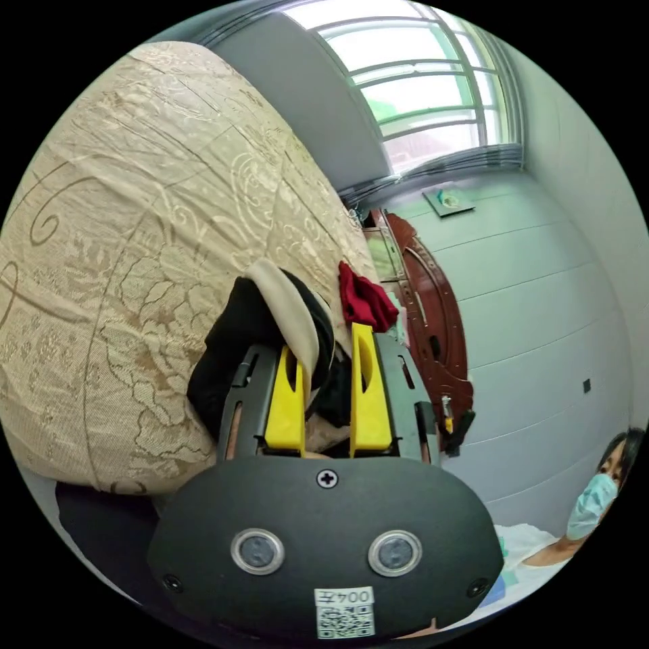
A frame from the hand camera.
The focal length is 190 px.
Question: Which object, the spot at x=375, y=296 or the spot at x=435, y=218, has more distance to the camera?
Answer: the spot at x=435, y=218

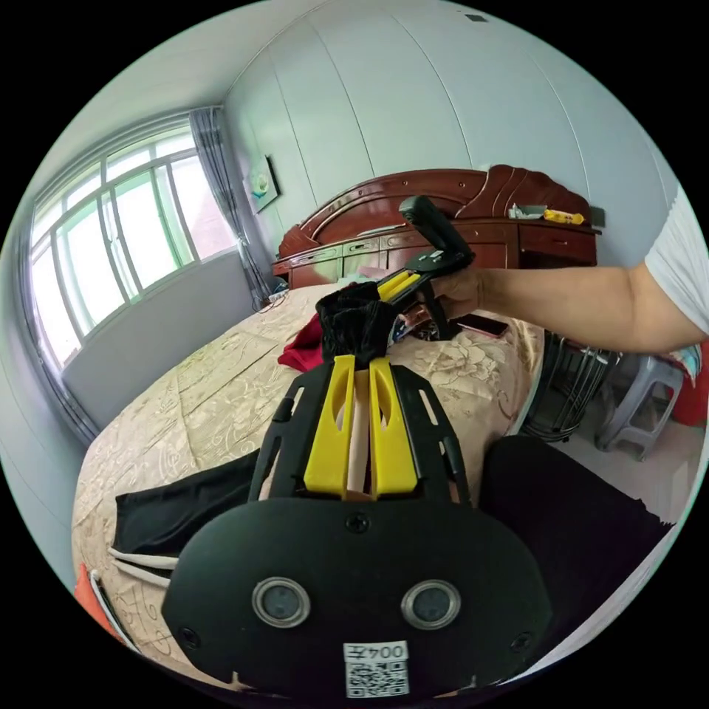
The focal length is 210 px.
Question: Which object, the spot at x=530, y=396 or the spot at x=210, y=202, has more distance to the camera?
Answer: the spot at x=210, y=202

